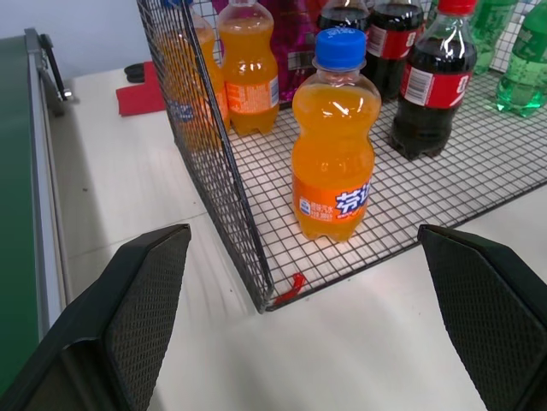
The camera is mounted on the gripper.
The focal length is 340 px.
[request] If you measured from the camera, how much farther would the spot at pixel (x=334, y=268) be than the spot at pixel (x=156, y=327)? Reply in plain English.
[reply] 20.4 centimetres behind.
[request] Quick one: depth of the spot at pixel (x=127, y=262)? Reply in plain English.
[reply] It's roughly 7.1 centimetres from the lens.
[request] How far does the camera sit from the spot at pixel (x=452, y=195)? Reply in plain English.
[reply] Somewhere near 33.8 centimetres.
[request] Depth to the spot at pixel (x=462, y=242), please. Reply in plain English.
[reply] Roughly 8.3 centimetres.
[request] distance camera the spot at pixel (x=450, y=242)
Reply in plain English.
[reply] The depth is 8.8 centimetres.
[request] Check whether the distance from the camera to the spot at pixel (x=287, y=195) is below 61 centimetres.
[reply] yes
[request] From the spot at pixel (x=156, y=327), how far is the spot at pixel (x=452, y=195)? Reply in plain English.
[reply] About 33.6 centimetres, straight-line.
